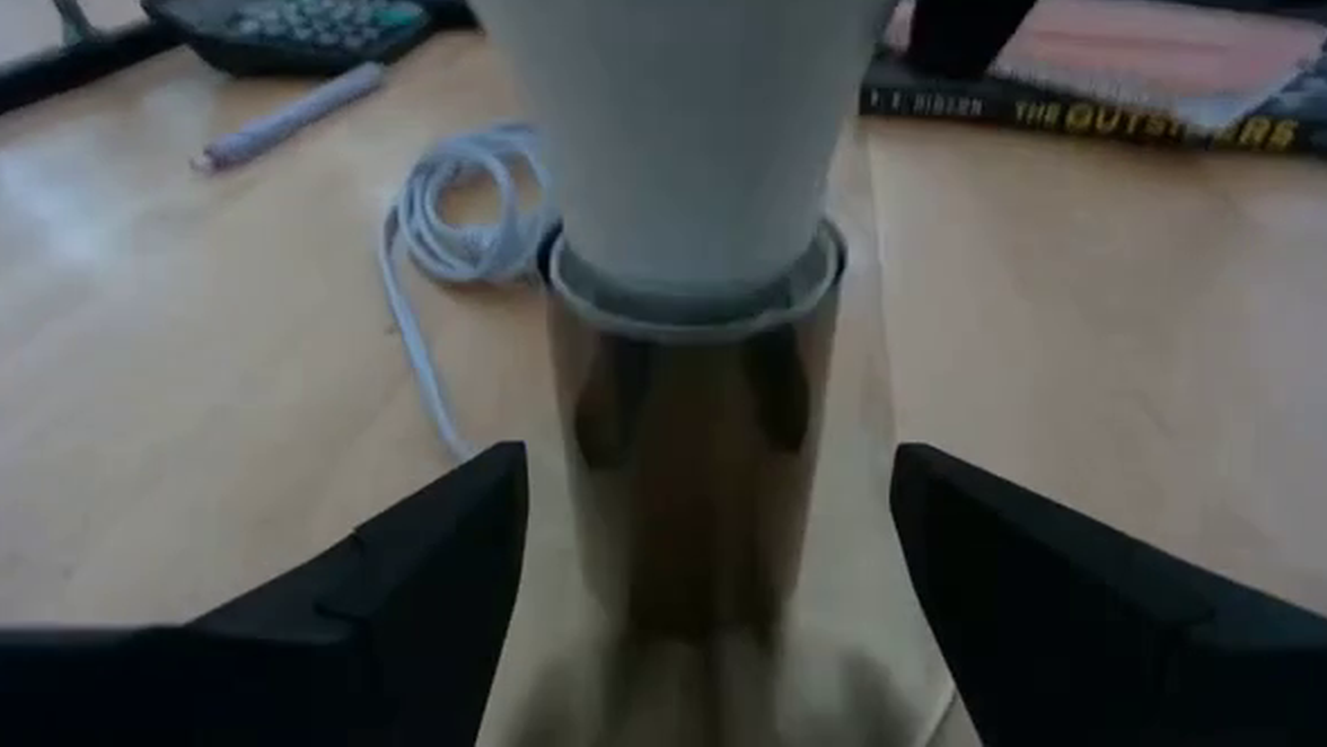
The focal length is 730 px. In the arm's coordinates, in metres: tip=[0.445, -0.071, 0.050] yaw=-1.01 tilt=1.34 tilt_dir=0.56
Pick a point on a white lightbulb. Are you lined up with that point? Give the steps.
White lightbulb: at (684, 39)
Going straight down, the gripper lands at: (706, 522)
Offset right in the image ≈ -0.007 m
Offset up in the image ≈ -0.016 m, ignoring height (the point only appears above the landing spot because of the viewpoint)
Image right, in the arm's axes = (cos(yaw), sin(yaw)) = (cos(-1.01), sin(-1.01)) = (0.532, -0.847)
Image up, in the arm's axes = (-sin(yaw), cos(yaw)) = (0.847, 0.532)
Move = offset right × image right + offset up × image up = -0.007 × (0.532, -0.847) + (-0.016) × (0.847, 0.532) = (-0.017, -0.003) m
Goal = tip + move = (0.445, -0.071) + (-0.017, -0.003) = (0.428, -0.074) m
Length of the move = √((-0.017)² + (-0.003)²) = 0.017 m
Lined up (within 0.02 m)? 0.017 < 0.02, so yes
